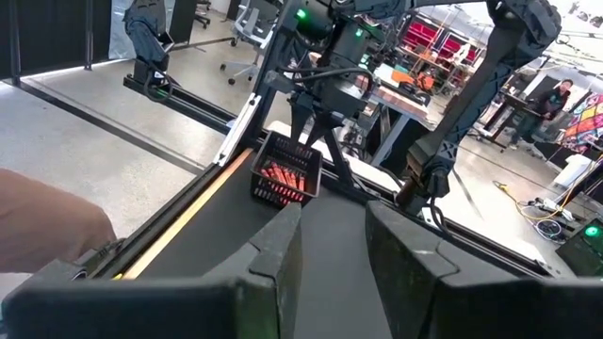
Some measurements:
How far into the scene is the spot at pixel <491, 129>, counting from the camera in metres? 5.126
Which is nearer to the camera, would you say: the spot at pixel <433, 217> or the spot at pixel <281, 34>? spot at pixel <281, 34>
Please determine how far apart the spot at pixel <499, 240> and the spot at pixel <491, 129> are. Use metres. 5.305
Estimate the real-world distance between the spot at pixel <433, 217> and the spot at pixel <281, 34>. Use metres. 0.450
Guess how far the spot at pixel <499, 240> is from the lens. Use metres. 0.673
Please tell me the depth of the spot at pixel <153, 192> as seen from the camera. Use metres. 1.503
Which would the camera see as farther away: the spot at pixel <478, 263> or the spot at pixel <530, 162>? spot at pixel <530, 162>
